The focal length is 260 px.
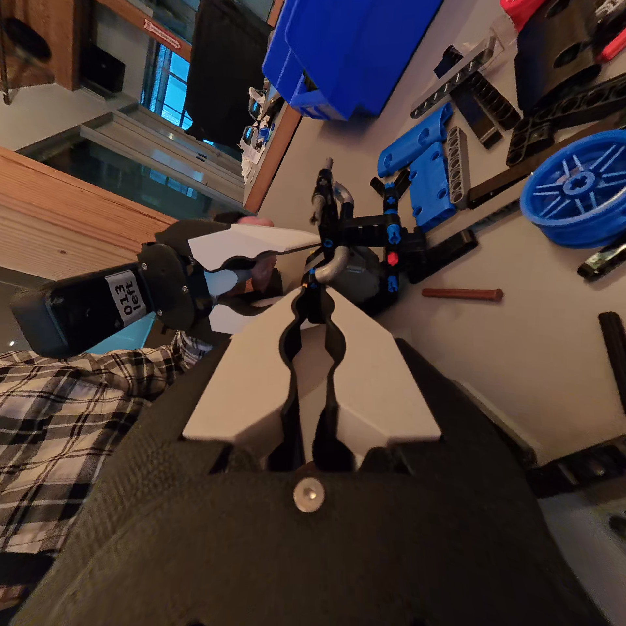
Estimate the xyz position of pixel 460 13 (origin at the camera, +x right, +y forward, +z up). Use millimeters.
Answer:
(107, 192, 218)

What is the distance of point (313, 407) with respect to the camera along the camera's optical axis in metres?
0.209

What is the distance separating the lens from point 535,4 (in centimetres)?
12.3

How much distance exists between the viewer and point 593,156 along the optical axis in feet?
0.287

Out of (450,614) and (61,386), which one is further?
(61,386)

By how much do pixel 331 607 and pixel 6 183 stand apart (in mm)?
769

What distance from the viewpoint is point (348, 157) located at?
0.286 m

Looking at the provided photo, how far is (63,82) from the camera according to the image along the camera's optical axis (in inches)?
143.93

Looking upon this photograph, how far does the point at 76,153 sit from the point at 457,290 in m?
4.737

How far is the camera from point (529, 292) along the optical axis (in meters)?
0.105

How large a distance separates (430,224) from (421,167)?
0.045 m

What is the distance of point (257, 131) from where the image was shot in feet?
2.206

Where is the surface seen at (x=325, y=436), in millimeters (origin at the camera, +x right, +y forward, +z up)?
(9, 185, -87)

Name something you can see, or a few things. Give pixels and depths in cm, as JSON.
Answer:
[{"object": "plaid sleeve", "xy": [67, 406], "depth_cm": 27.3}, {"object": "blue panel", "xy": [423, 169], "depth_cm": 16.7}, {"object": "brown axle", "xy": [462, 294], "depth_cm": 12.4}, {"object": "assembly", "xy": [369, 233], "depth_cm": 13.8}, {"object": "blue bin", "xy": [338, 51], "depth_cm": 21.0}]

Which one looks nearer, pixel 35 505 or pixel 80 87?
pixel 35 505

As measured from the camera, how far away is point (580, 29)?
0.105 m

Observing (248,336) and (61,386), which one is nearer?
(248,336)

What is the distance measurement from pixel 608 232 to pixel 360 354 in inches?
3.52
